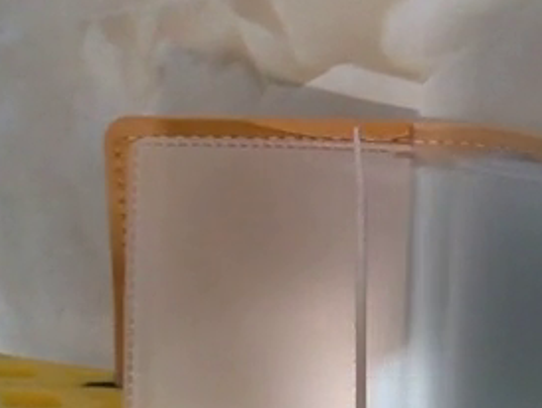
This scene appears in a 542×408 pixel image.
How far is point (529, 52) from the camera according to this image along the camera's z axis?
4.89 inches

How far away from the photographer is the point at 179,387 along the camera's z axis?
0.483ft

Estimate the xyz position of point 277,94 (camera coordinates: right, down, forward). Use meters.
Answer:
(0.002, -0.022, 0.155)

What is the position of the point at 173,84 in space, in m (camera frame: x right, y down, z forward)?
(-0.021, -0.026, 0.170)

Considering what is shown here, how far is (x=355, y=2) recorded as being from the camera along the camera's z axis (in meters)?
0.14

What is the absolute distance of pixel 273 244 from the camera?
14.0 centimetres

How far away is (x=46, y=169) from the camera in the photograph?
0.648 ft

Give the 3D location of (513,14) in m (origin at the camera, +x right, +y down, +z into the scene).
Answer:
(0.040, -0.031, 0.125)

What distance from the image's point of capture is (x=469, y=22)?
13.0cm

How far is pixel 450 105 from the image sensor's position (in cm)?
13.4

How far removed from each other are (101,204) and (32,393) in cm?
5.6

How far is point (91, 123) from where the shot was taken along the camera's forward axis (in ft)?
0.61

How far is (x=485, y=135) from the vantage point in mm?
129
